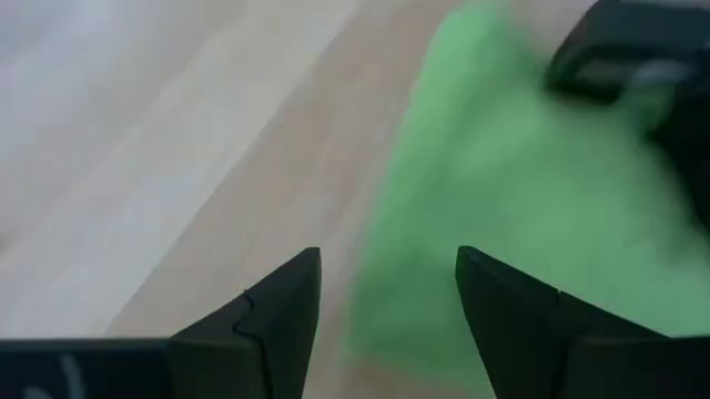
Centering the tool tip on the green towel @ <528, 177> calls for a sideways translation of 0.06 metres to the right.
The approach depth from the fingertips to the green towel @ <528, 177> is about 0.05 metres.
